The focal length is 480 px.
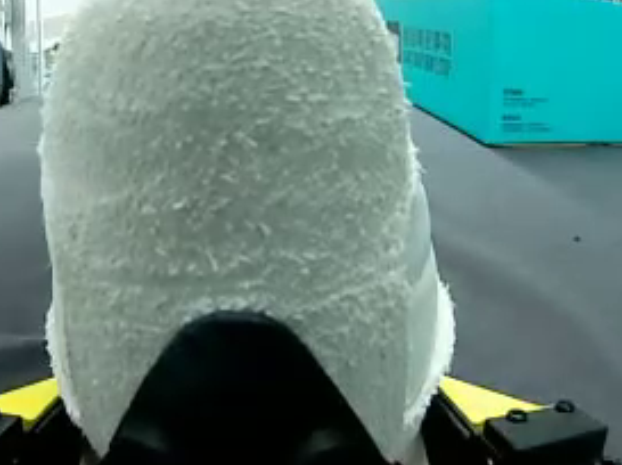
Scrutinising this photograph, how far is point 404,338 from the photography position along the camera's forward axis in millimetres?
73

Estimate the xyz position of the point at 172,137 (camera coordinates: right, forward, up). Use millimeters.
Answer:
(-17, 58, 12)

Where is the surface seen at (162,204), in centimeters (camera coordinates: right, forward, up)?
(-1.9, 5.9, 0.4)

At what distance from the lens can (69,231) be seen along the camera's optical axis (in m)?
0.06

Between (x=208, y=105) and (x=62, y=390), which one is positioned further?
(x=62, y=390)

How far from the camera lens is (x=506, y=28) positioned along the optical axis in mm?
348

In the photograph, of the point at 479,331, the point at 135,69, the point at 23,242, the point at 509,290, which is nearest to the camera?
the point at 135,69

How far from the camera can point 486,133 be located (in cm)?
39.2

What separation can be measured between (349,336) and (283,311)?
11mm

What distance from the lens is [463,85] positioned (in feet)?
1.38

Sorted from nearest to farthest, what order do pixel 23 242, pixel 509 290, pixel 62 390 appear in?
pixel 62 390, pixel 509 290, pixel 23 242

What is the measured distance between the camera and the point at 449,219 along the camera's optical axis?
25.9 centimetres

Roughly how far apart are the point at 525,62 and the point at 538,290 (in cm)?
25.3

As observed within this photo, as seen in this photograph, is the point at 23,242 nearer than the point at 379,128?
No

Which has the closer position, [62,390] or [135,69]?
[135,69]

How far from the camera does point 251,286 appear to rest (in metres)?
0.06

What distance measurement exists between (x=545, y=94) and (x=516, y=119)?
3.8cm

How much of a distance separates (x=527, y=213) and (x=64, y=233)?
262mm

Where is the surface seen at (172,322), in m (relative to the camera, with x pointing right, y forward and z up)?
(-0.018, 0.061, -0.012)

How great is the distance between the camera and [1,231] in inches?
9.74

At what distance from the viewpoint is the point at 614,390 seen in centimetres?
13.2

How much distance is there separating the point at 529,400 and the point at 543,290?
7.0cm

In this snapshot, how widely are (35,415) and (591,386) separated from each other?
0.526 ft
